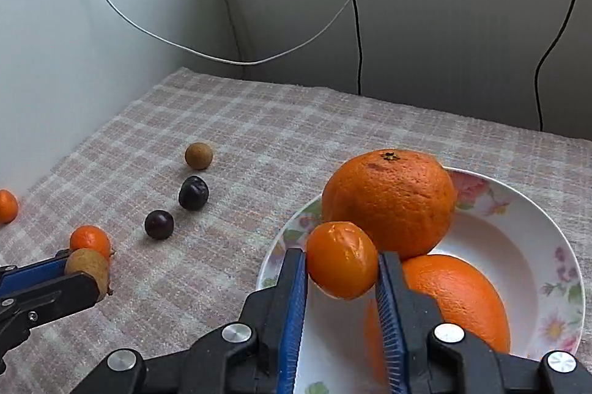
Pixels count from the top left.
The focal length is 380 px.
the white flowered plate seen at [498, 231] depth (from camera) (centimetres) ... 21.8
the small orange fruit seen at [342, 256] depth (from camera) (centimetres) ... 11.1
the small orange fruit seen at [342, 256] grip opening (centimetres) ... 2.6
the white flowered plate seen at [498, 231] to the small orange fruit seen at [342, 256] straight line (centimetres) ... 14.6
